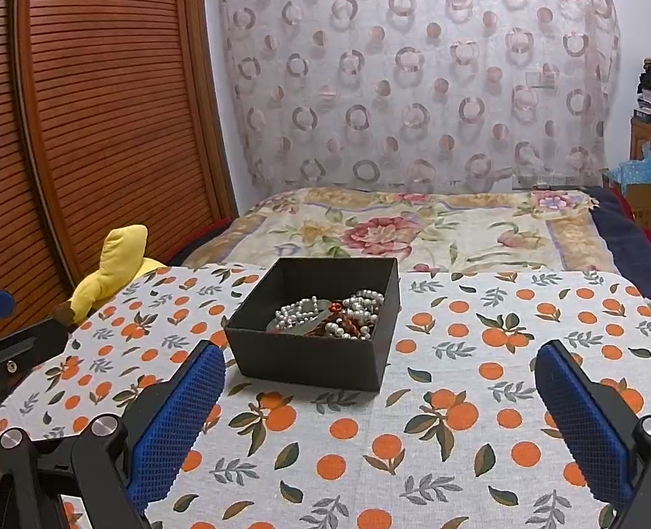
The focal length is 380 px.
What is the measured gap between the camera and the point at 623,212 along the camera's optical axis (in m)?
1.020

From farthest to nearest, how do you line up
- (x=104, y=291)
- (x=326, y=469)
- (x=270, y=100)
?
1. (x=270, y=100)
2. (x=104, y=291)
3. (x=326, y=469)

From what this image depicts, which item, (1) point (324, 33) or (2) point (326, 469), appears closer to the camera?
(2) point (326, 469)

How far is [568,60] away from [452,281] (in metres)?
1.912

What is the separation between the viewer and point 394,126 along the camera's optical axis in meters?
2.037

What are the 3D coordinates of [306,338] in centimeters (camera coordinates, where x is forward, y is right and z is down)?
(28.6, -1.5, 5.5)

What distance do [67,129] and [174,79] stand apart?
51.3 centimetres

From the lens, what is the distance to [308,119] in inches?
85.37

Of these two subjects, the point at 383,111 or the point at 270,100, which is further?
the point at 270,100

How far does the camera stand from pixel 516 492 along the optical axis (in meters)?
0.189

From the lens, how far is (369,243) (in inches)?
46.89

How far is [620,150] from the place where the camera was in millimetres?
1652

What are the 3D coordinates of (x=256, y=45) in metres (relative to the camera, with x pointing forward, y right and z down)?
(2.027, -0.455, -1.303)

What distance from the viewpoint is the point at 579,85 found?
1.552 meters

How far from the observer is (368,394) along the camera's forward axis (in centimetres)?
29.6

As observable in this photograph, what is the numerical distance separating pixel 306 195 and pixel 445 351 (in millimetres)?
1286

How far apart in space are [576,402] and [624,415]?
0.046ft

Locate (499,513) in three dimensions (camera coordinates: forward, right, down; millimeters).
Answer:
(180, 98, 155)

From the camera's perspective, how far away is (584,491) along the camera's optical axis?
17.0cm

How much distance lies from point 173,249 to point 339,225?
59.5cm

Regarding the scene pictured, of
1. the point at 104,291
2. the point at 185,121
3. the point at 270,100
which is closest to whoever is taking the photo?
the point at 104,291

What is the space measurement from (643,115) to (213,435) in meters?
2.359

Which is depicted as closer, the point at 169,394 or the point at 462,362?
the point at 169,394
